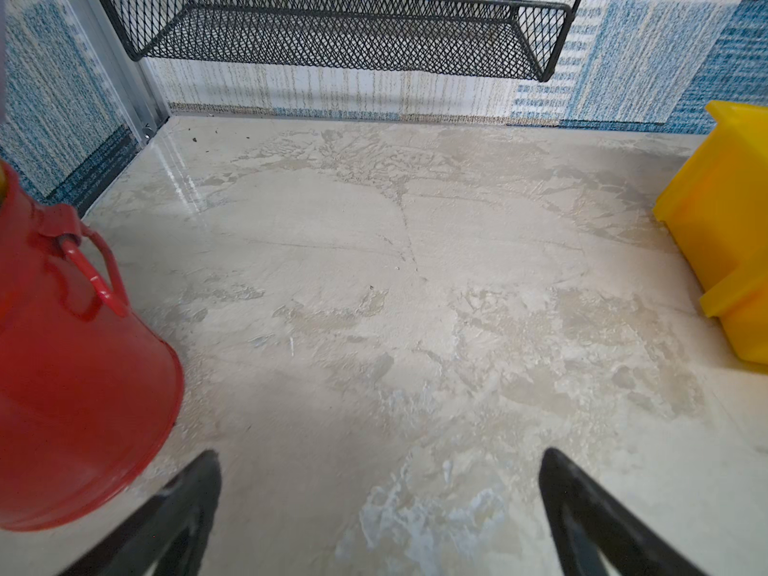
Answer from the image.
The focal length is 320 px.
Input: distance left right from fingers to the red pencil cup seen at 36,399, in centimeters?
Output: 11.0 cm left
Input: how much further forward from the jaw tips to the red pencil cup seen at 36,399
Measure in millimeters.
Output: Around 17 mm
